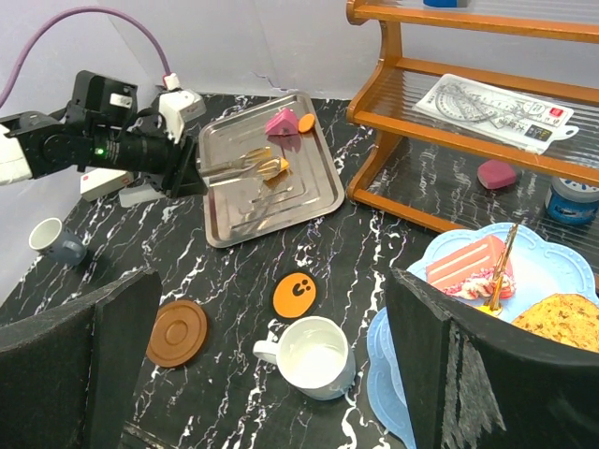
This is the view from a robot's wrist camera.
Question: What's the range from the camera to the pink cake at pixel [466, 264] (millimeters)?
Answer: 342 mm

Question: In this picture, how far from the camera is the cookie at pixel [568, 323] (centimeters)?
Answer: 29.3 cm

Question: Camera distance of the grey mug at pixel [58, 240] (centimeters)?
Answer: 72.8 cm

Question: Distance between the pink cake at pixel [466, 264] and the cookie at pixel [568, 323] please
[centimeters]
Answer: 8.2 cm

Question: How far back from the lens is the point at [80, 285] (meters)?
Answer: 0.762 m

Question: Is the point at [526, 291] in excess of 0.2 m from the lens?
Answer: Yep

